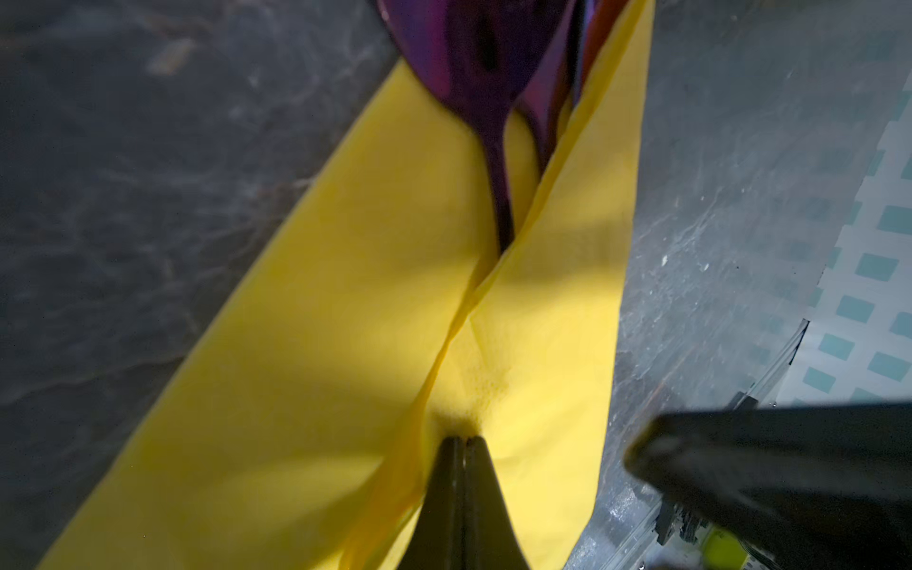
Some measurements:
Is the gripper to the right of the napkin at [321, 346]? (yes/no) yes
From the viewpoint of the camera, is the spoon bowl at [483, 60] to the right or left of the napkin at [321, 346]? right
From the spoon bowl at [483, 60], is the napkin at [321, 346] down or up in the frame? down
